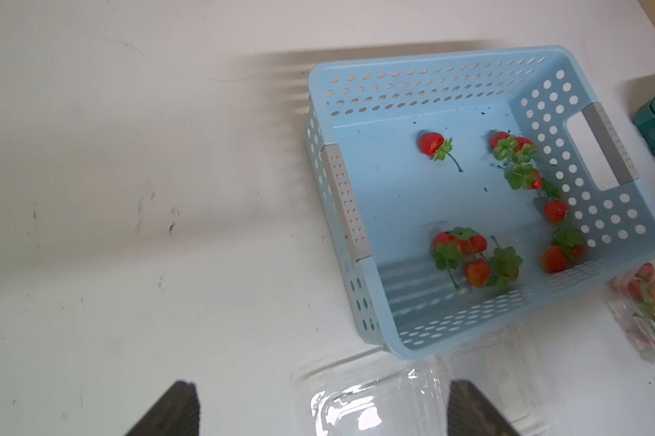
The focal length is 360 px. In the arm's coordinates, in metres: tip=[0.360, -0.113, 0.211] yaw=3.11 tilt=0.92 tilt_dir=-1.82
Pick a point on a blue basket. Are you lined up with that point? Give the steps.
Blue basket: pixel (346, 206)
Spot straight below the gripper: (251, 377)
Offset right in the picture ≈ 0.049 m
Offset up in the picture ≈ 0.103 m
Picture right, in the arm's axes = (cos(yaw), sin(yaw)) = (cos(3.11), sin(3.11)) = (-1.000, 0.032)
Picture up, in the arm's axes = (-sin(yaw), cos(yaw)) = (-0.032, -1.000)
Move = offset right × picture right + offset up × picture up = 0.049 × (-1.000, 0.032) + 0.103 × (-0.032, -1.000) = (-0.052, -0.101) m
Target = tip + move = (0.360, -0.113) + (-0.052, -0.101) = (0.308, -0.214) m
Distance to move = √((-0.052)² + (-0.101)²) = 0.114 m
Lined up (within 0.02 m)? 0.114 ≥ 0.02, so no
